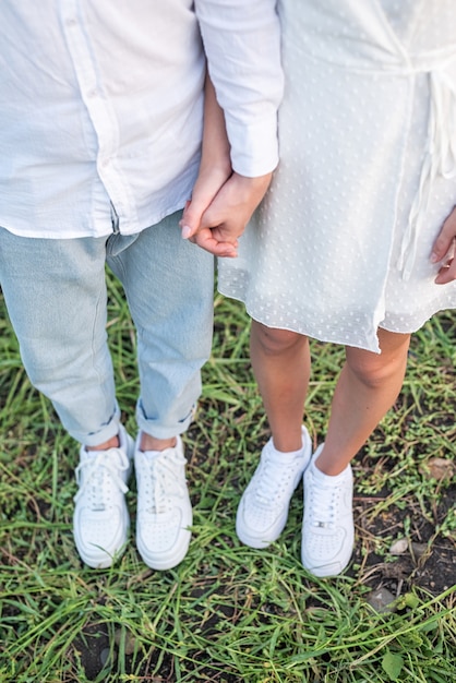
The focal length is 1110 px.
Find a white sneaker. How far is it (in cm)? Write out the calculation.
Pixel: (103, 502)
Opposite edges: (94, 567), (120, 427)
Size in the image = √((120 - 94)² + (567 - 427)²) = 142 px
Physical size ≈ 25.0 cm
Depth = focal length · physical size / size in the image = 1110 · 25.0 / 142 = 195.4 cm
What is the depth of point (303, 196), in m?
1.43
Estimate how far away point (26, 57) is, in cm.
130.1
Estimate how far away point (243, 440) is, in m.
2.07
